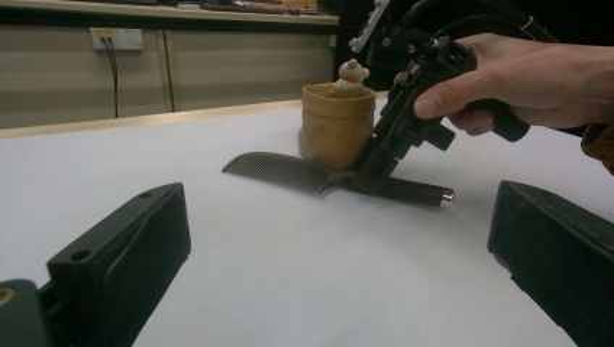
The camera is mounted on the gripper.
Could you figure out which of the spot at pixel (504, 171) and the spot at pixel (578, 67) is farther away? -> spot at pixel (504, 171)
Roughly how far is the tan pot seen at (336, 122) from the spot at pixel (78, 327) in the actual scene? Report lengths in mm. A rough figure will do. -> 275
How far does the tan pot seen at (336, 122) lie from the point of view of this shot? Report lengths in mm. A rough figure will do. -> 311
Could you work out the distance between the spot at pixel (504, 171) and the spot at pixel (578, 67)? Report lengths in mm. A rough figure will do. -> 185
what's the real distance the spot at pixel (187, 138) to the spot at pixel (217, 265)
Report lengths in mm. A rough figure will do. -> 211
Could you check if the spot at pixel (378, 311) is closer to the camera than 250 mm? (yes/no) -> Yes
